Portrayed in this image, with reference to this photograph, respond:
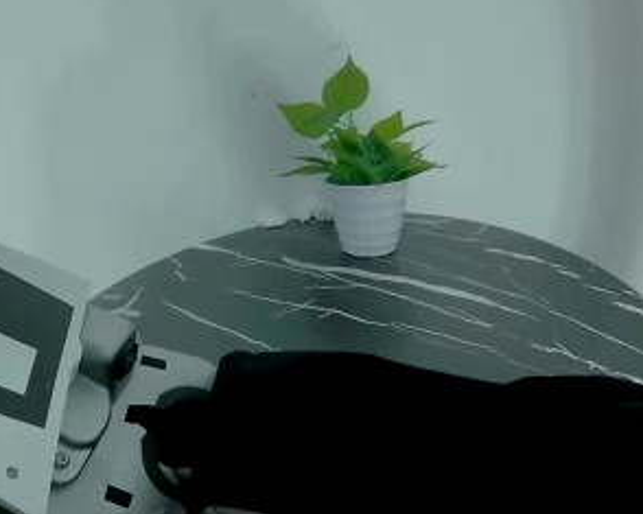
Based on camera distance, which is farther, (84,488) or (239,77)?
(239,77)

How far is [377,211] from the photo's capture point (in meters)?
0.433

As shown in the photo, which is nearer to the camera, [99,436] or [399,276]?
[99,436]

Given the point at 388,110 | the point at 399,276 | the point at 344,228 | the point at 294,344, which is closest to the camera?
the point at 294,344

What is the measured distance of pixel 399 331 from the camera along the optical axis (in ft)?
1.041

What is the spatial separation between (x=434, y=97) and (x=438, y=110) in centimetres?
2.5

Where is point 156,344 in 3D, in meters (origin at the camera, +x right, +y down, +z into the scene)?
(-0.173, 0.089, 0.312)

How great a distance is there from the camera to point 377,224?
1.453 ft

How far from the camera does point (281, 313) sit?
0.355 meters

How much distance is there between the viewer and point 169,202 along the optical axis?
0.570 m

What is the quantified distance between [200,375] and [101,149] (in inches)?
21.05

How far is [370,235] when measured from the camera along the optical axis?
452mm

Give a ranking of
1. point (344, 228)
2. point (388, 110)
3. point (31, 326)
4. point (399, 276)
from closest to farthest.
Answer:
1. point (31, 326)
2. point (399, 276)
3. point (344, 228)
4. point (388, 110)

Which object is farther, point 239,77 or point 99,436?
point 239,77

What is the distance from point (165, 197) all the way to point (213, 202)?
0.088 metres

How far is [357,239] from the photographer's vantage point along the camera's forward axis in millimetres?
460

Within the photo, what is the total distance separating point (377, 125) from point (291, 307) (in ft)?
0.739

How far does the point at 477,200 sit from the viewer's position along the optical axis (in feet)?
2.384

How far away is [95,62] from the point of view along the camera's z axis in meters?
0.452

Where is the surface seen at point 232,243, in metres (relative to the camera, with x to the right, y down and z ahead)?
(-0.150, -0.026, 0.573)

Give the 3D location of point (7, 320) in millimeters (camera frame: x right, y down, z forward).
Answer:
(-92, 14, 69)

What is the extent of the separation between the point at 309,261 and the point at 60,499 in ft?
1.380

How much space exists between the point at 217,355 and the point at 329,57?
519 millimetres
